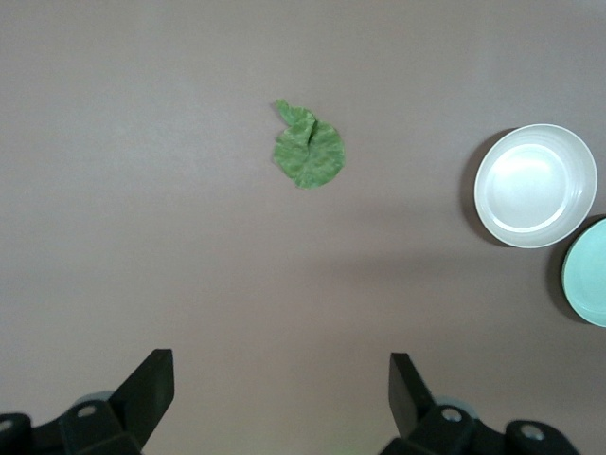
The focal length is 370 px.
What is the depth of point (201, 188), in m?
0.598
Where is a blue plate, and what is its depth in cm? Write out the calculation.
Location: (583, 272)
Edge pixels: (584, 232), (584, 318)
Size in pixels = 318 − 232 = 86 px
Actual size ≈ 15.0 cm
Distance = focal length × actual size ÷ size in pixels = 370 × 15.0 ÷ 86 = 64.5 cm
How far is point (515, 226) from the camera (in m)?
0.610
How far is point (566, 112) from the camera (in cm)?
58.9
